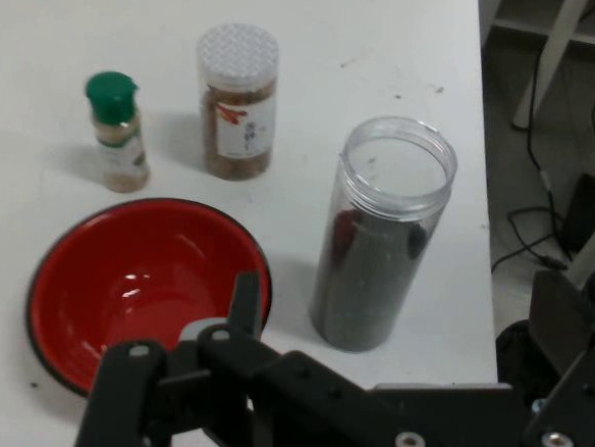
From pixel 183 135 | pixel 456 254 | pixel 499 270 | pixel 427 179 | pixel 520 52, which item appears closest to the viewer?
pixel 427 179

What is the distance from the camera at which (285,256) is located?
497 millimetres

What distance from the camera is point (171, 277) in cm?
46.2

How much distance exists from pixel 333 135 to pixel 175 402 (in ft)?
1.574

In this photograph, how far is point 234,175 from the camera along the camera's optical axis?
0.536 m

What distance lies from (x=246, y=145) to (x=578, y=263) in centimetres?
75.6

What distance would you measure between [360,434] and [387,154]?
0.859 feet

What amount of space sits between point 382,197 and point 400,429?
0.229m

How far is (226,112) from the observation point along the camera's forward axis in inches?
18.87

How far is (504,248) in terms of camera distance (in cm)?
121.5

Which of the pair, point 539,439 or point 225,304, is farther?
point 225,304

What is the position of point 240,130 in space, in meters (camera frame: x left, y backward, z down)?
(0.045, -0.493, -0.075)

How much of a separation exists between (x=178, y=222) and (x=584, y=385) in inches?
14.51

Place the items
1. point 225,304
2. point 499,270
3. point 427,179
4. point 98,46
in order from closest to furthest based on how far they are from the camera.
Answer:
1. point 427,179
2. point 225,304
3. point 98,46
4. point 499,270

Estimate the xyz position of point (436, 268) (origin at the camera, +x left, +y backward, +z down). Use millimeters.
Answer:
(-112, -500, 37)

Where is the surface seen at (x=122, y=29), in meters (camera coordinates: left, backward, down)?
(0.188, -0.665, -0.209)

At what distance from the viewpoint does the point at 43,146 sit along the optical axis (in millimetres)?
553

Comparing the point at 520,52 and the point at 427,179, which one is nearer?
the point at 427,179

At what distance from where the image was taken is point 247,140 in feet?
1.650

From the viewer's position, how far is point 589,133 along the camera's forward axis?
142.6 cm

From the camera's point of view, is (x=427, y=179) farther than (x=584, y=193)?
No

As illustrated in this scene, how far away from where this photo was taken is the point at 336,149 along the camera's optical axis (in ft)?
1.891

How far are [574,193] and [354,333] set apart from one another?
1034mm
